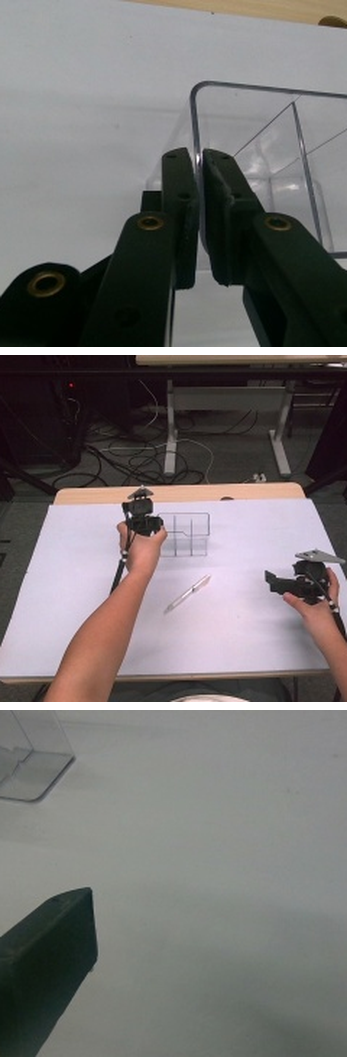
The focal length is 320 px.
Operator: What depth does the camera see the white mat at (260, 801) at (millimetres)?
Robot: 203
Operator: What depth does the camera see the spot at (16, 832) at (millimetres)?
Robot: 223
Operator: What depth does the camera see the spot at (24, 779) at (millimetres)?
Robot: 257
Operator: What depth does the camera see the spot at (217, 854) at (millimetres)?
Robot: 184
Operator: What depth does the camera see the spot at (251, 1002) at (millimetres)?
Robot: 134
Operator: What depth does the camera see the spot at (54, 779) at (millimetres)?
Robot: 251
Operator: Could you estimate how far the spot at (15, 898) is from the camera (millimetres)?
Robot: 189
Operator: How far does the camera sit from the spot at (205, 970) (millimetres)?
Robot: 145
